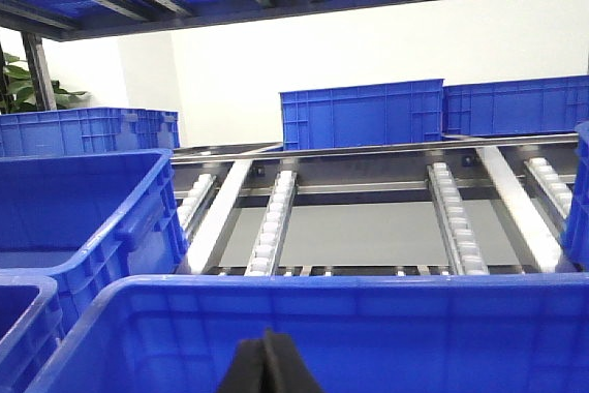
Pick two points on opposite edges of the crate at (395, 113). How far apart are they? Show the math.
Real size ≈ 37.1 cm
Edge pixels: (283, 120), (441, 109)
Size in the image = sqrt((441 - 283)^2 + (120 - 109)^2) = 158 px
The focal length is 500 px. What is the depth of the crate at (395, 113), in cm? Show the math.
Depth = focal length * real size / size in the image = 500 * 37.1 / 158 = 117.4 cm
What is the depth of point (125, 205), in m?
0.560
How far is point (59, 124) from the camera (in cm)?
139.0
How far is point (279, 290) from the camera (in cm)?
40.3
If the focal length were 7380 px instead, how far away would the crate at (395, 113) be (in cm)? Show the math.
Depth = focal length * real size / size in the image = 7380 * 37.1 / 158 = 1732.9 cm
